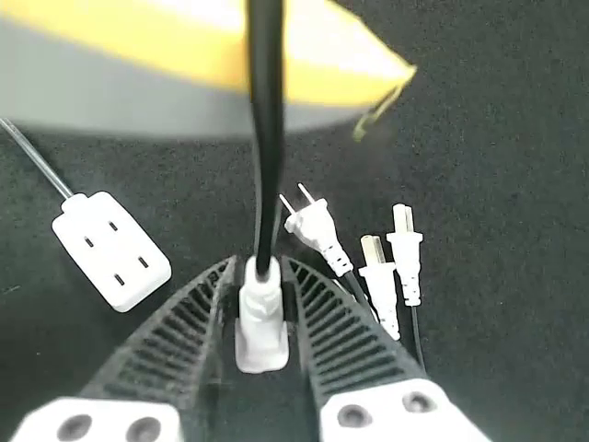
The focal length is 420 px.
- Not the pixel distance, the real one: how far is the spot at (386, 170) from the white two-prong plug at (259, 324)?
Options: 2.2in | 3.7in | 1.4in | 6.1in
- 6.1in
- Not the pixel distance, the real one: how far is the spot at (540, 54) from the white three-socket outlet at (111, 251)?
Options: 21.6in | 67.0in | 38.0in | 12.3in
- 12.3in
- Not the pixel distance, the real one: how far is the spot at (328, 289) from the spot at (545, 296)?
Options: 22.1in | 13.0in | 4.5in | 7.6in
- 7.6in
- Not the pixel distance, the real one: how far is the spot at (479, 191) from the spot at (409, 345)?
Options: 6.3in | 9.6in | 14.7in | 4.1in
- 4.1in
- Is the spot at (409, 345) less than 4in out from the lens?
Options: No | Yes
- No
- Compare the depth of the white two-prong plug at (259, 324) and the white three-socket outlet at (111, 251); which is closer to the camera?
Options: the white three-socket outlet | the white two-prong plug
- the white two-prong plug
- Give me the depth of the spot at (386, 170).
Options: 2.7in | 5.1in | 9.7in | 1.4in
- 9.7in
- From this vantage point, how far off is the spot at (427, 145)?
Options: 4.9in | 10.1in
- 10.1in
